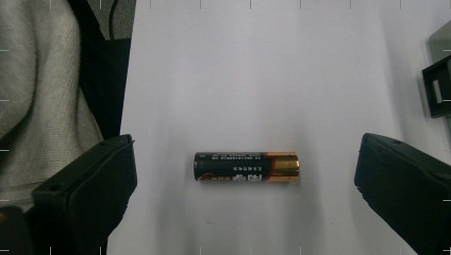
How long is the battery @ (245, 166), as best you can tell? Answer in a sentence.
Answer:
The overall length of the battery @ (245, 166) works out to 49 millimeters.
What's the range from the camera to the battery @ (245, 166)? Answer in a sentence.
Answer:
The battery @ (245, 166) appears at a camera distance of 108 millimeters.
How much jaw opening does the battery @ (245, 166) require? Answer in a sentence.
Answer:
To grasp the battery @ (245, 166), the gripper must open about 13 millimeters.
